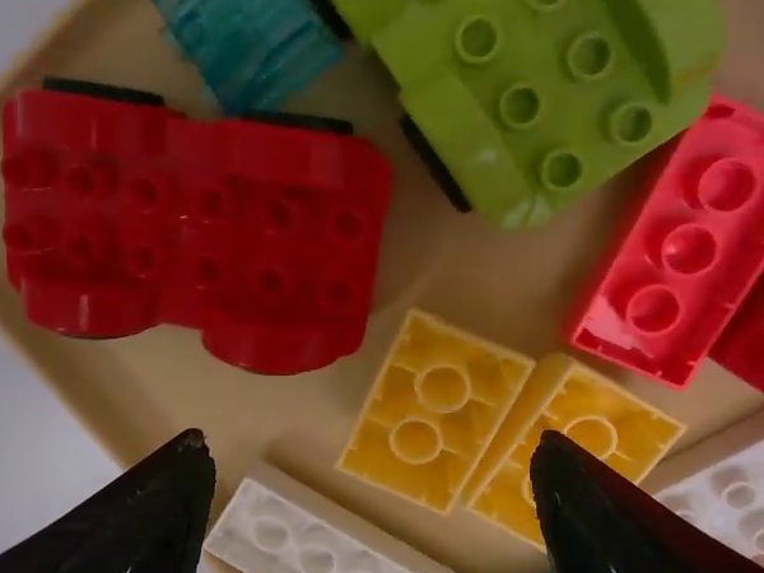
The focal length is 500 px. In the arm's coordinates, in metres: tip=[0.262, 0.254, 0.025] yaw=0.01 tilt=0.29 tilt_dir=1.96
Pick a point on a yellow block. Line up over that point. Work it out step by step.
Yellow block: pixel (446, 389)
Spot straight below the gripper: (383, 390)
Error right in the picture ≈ 0.015 m
Error up in the picture ≈ 0.001 m
Picture right, in the arm's axes = (cos(yaw), sin(yaw)) = (cos(0.01), sin(0.01)) = (1.000, 0.010)
Picture up, in the arm's axes = (-sin(yaw), cos(yaw)) = (-0.010, 1.000)
Move = error right × picture right + error up × picture up = 0.015 × (1.000, 0.010) + 0.001 × (-0.010, 1.000) = (0.015, 0.001) m
Target = tip + move = (0.262, 0.254) + (0.015, 0.001) = (0.277, 0.255) m
Length of the move = √(0.015² + 0.001²) = 0.015 m
Already lined up (within 0.02 m)? 0.015 < 0.02, so yes
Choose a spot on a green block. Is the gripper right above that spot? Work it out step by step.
Green block: pixel (562, 73)
Spot straight below the gripper: (383, 390)
Error right in the picture ≈ 0.038 m
Error up in the picture ≈ 0.074 m
Picture right, in the arm's axes = (cos(yaw), sin(yaw)) = (cos(0.01), sin(0.01)) = (1.000, 0.010)
Picture up, in the arm's axes = (-sin(yaw), cos(yaw)) = (-0.010, 1.000)
Move = error right × picture right + error up × picture up = 0.038 × (1.000, 0.010) + 0.074 × (-0.010, 1.000) = (0.037, 0.074) m
Target = tip + move = (0.262, 0.254) + (0.037, 0.074) = (0.299, 0.328) m
Length of the move = √(0.037² + 0.074²) = 0.083 m
Lined up (within 0.02 m)? 0.083 ≥ 0.02, so no
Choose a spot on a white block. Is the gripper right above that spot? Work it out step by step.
White block: pixel (278, 531)
Spot straight below the gripper: (383, 390)
Error right in the picture ≈ -0.034 m
Error up in the picture ≈ -0.054 m
Picture right, in the arm's axes = (cos(yaw), sin(yaw)) = (cos(0.01), sin(0.01)) = (1.000, 0.010)
Picture up, in the arm's axes = (-sin(yaw), cos(yaw)) = (-0.010, 1.000)
Move = error right × picture right + error up × picture up = -0.034 × (1.000, 0.010) + (-0.054) × (-0.010, 1.000) = (-0.033, -0.054) m
Target = tip + move = (0.262, 0.254) + (-0.033, -0.054) = (0.229, 0.200) m
Length of the move = √((-0.033)² + (-0.054)²) = 0.063 m
Lined up (within 0.02 m)? 0.063 ≥ 0.02, so no
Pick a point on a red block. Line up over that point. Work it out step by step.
Red block: pixel (683, 264)
Spot straight below the gripper: (383, 390)
Error right in the picture ≈ 0.073 m
Error up in the picture ≈ 0.031 m
Picture right, in the arm's axes = (cos(yaw), sin(yaw)) = (cos(0.01), sin(0.01)) = (1.000, 0.010)
Picture up, in the arm's axes = (-sin(yaw), cos(yaw)) = (-0.010, 1.000)
Move = error right × picture right + error up × picture up = 0.073 × (1.000, 0.010) + 0.031 × (-0.010, 1.000) = (0.073, 0.032) m
Target = tip + move = (0.262, 0.254) + (0.073, 0.032) = (0.335, 0.286) m
Length of the move = √(0.073² + 0.032²) = 0.080 m
Already lined up (within 0.02 m)? 0.080 ≥ 0.02, so no
